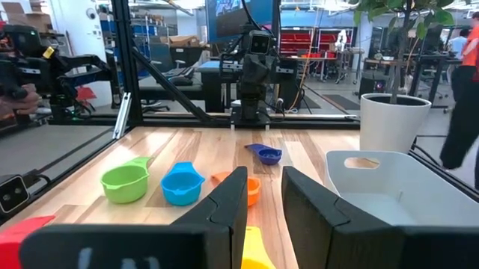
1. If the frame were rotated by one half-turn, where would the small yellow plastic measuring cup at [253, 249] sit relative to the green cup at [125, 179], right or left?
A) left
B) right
A
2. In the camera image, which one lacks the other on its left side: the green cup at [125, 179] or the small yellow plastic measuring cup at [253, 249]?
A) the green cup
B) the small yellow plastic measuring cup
A
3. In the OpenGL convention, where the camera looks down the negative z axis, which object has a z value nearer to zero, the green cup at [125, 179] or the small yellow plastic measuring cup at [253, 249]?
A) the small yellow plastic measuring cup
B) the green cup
A
